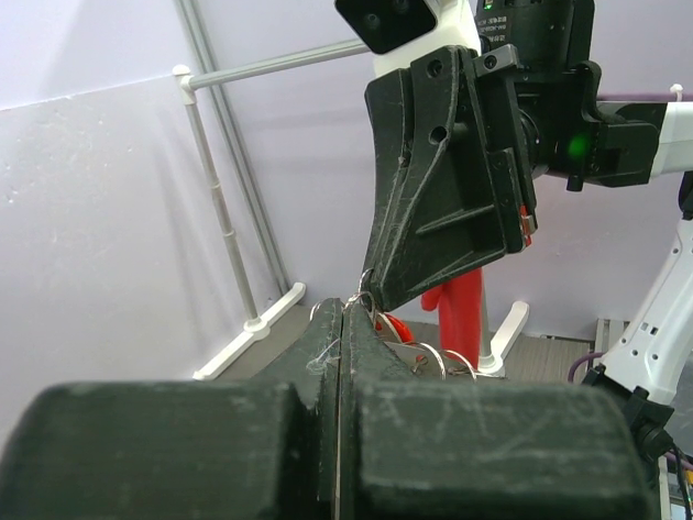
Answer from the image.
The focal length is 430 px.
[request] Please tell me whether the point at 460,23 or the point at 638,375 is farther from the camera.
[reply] the point at 638,375
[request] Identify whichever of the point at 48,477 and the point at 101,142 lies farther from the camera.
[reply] The point at 101,142 sits farther back.
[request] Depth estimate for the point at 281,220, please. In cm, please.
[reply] I'd estimate 104.2 cm.
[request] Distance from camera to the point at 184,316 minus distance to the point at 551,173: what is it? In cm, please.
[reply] The point at 184,316 sits 58.9 cm further back.
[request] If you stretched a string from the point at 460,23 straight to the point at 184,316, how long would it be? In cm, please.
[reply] About 82.9 cm, straight-line.
